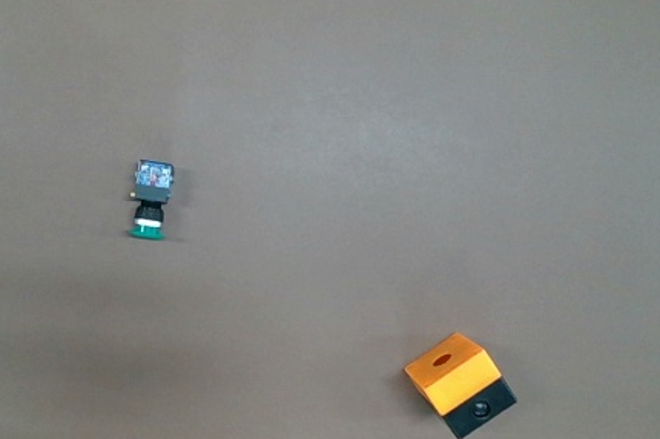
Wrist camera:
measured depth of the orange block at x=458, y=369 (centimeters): 57.9
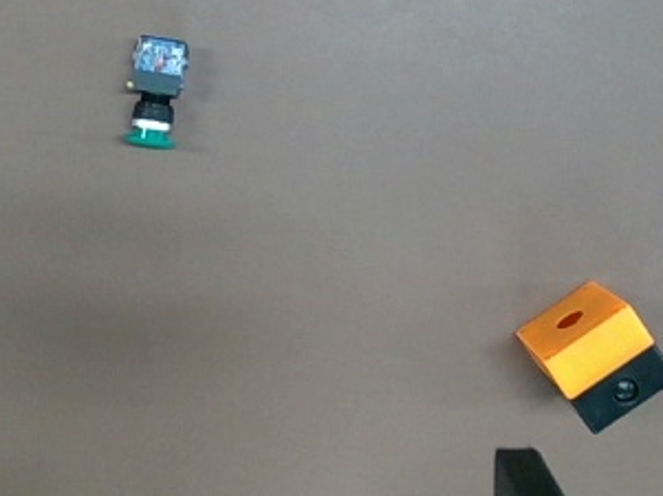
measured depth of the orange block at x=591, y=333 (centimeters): 58.3
